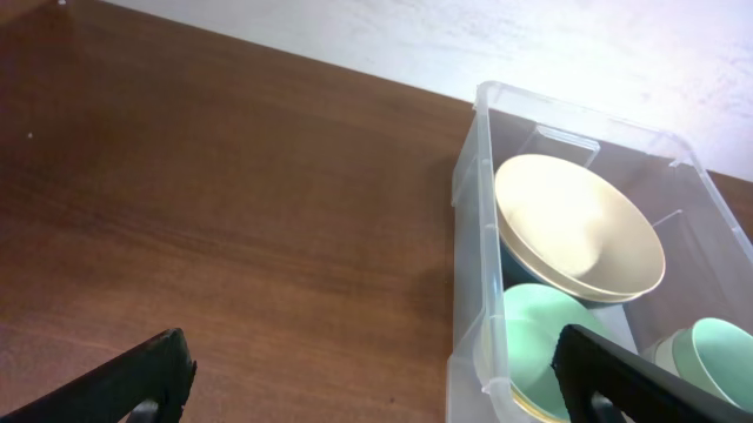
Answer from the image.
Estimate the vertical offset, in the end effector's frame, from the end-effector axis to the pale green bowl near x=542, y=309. down by 6.8 inches
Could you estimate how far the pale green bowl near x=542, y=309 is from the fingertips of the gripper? 12.6 inches
